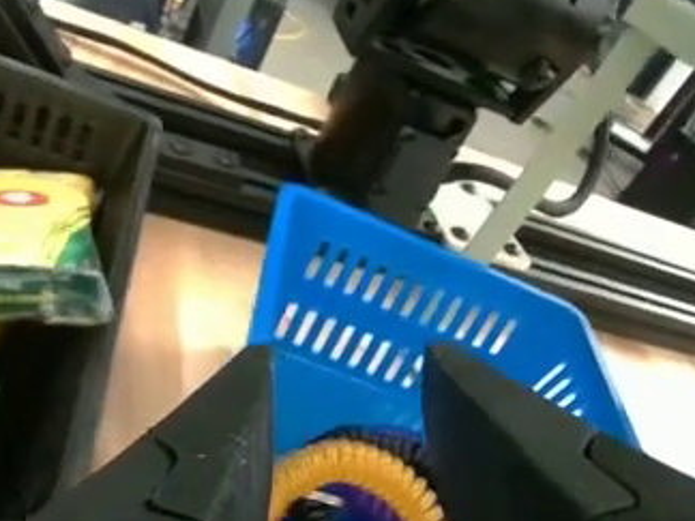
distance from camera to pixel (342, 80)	305 millimeters
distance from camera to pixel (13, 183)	167 millimeters
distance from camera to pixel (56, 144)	218 millimeters
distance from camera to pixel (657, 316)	386 millimeters
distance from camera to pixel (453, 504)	96 millimeters
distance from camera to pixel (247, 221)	288 millimeters
